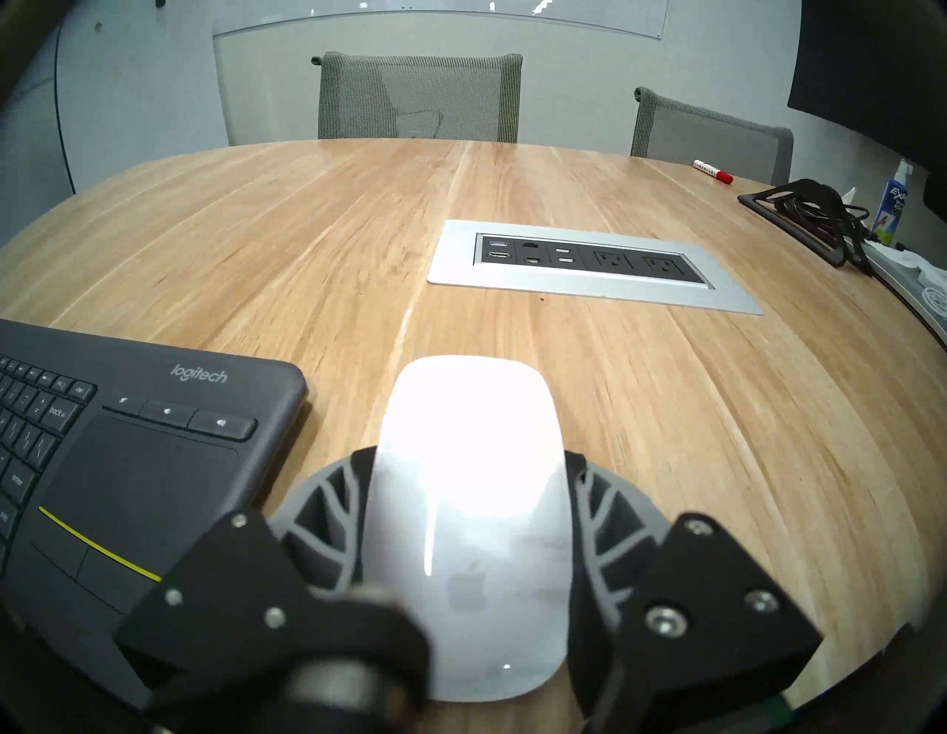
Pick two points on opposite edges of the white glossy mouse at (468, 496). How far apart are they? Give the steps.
Actual span ≈ 10.5 cm
Edges: (460, 702), (474, 356)
Span in the image = √((474 - 460)² + (702 - 356)²) = 346 px
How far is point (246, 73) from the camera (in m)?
1.951
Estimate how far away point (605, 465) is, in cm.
13.9
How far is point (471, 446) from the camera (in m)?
0.106
